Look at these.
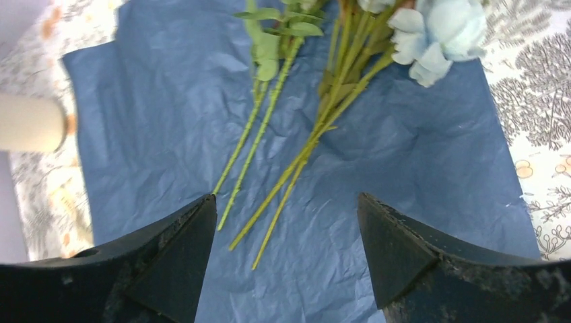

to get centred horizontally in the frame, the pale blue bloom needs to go left.
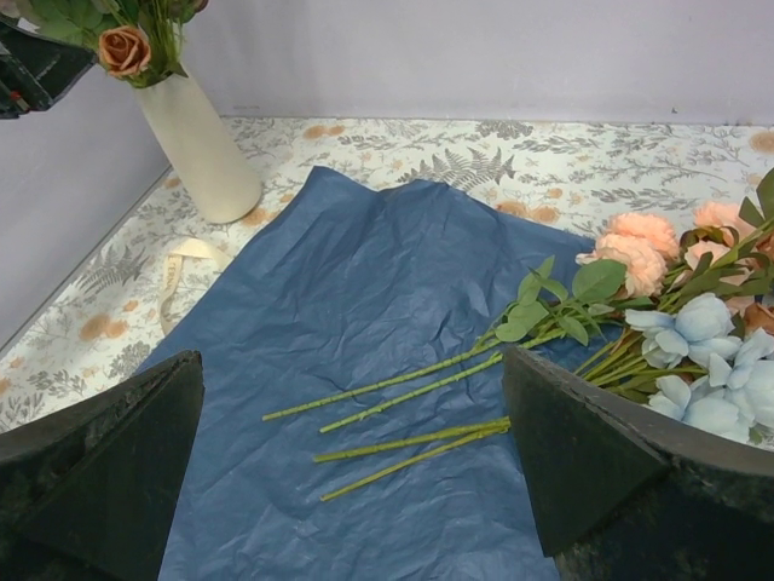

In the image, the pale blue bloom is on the right.
